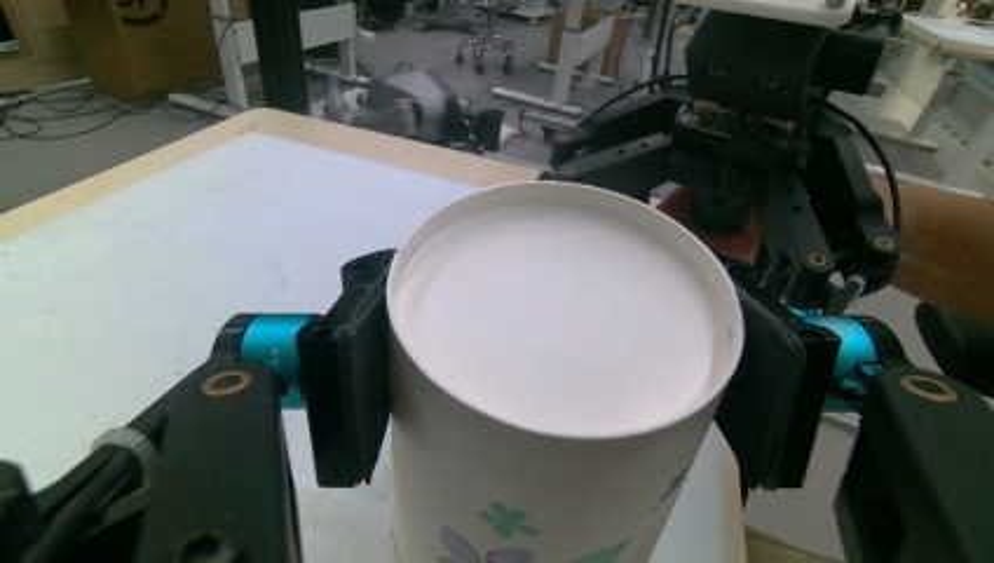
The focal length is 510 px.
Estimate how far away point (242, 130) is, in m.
0.600
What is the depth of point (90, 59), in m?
2.054
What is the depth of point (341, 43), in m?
2.532
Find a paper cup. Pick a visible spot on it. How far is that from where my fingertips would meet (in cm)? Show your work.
Where the fingertips would meet: at (543, 309), depth ~ 11.2 cm
Paper cup: at (563, 303), depth ~ 8.9 cm
Ahead = object depth - fingertip depth = 8.9 - 11.2 = -2.3 cm
Right of the fingertips ~ 0.1 cm
Down from the fingertips ~ -0.2 cm
Straight-line distance = sqrt(ahead**2 + right**2 + down**2) = sqrt((-2.3)**2 + 0.1**2 + (-0.2)**2) = 2.3 cm
